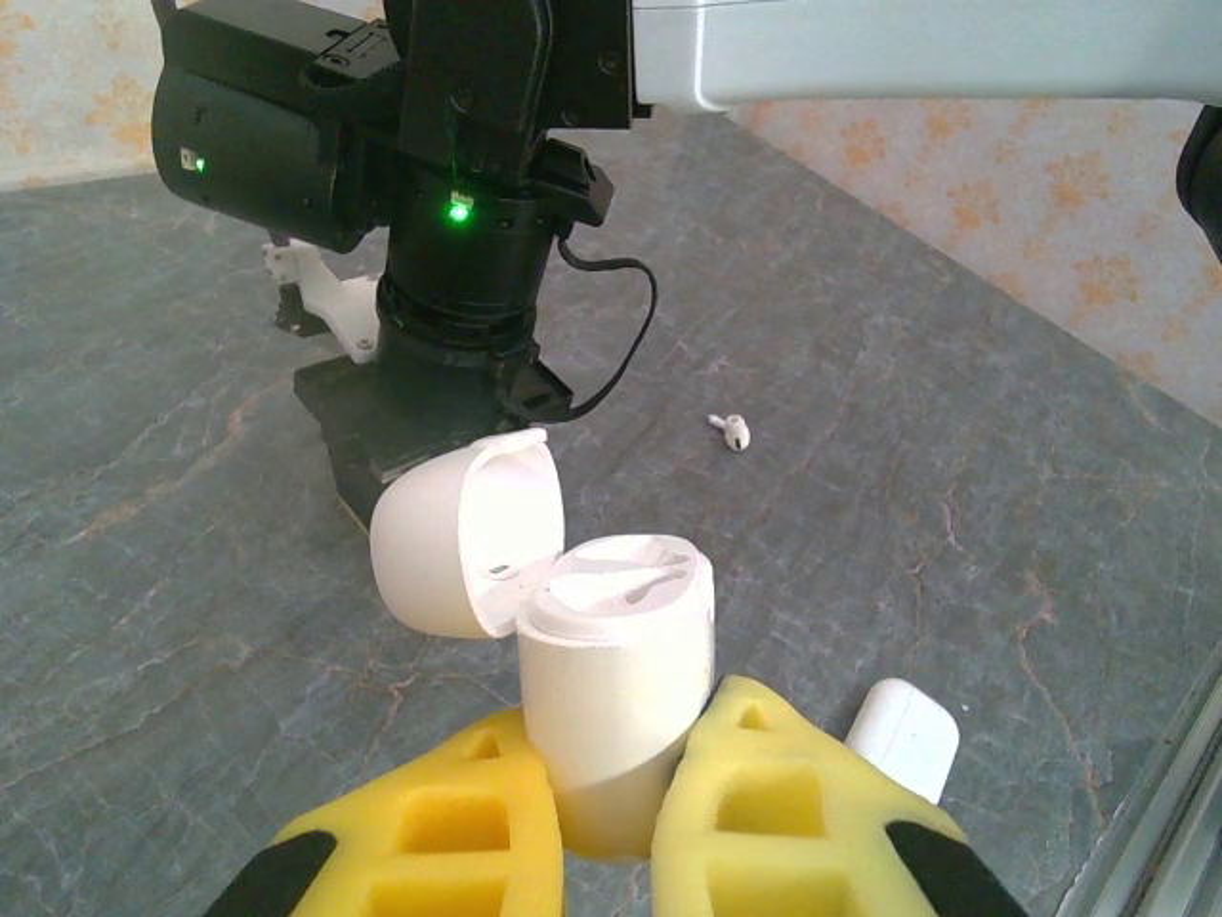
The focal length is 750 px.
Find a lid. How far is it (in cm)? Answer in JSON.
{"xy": [468, 530], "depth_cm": 7.6}
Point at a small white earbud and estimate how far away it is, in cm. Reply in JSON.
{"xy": [736, 428], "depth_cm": 46.7}
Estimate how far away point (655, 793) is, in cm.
7.4
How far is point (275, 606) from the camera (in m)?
0.339
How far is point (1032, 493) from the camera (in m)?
0.503
